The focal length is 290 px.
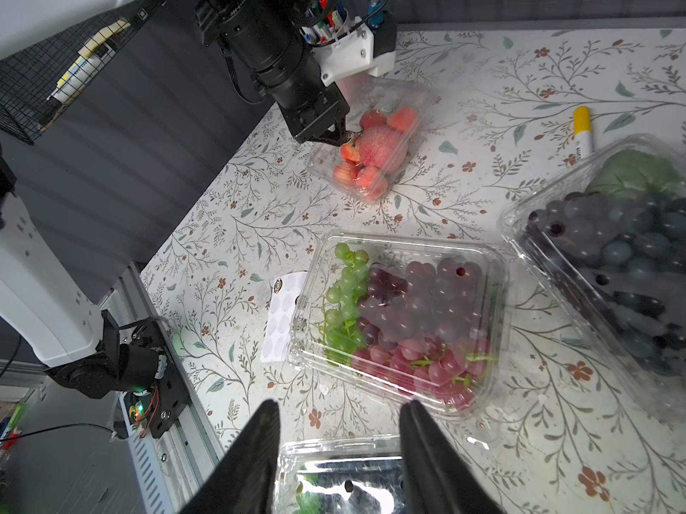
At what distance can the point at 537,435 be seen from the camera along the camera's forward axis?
0.810 ft

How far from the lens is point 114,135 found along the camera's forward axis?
0.57 meters

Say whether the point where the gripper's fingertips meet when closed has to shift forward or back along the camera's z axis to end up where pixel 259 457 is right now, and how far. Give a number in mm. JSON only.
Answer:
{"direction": "back", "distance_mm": 26}

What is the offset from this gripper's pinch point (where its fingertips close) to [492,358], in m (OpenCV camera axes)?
(0.125, 0.031, 0.148)

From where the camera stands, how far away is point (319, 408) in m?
0.34

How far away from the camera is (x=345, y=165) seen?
42.9 centimetres

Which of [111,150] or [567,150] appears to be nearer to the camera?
[567,150]

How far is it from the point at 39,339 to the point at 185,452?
219 mm

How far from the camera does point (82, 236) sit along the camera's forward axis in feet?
1.99

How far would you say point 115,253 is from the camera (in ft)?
2.15

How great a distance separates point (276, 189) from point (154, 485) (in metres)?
0.46

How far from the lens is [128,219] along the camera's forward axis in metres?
0.65

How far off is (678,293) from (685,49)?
12.32 inches

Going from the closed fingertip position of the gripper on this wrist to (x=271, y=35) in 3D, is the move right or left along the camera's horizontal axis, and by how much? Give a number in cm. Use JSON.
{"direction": "left", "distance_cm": 6.3}

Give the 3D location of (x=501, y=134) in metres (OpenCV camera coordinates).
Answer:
(0.210, -0.152, 0.378)

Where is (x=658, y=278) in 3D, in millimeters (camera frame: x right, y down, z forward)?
(223, 14, 203)

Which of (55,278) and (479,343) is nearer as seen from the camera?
(479,343)

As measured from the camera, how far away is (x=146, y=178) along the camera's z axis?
2.094ft

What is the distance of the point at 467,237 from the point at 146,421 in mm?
521

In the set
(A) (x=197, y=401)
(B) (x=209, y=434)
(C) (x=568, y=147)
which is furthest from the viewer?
(A) (x=197, y=401)

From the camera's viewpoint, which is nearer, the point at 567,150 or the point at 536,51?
the point at 567,150

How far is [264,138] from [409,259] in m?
0.46

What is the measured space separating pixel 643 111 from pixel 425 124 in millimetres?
246

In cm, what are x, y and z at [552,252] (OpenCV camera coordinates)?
(17.0, -0.4, 23.3)

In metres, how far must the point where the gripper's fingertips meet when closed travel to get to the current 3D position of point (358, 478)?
0.20

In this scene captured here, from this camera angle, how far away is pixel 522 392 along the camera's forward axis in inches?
10.35

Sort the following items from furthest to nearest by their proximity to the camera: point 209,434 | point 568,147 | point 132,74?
point 132,74 → point 209,434 → point 568,147
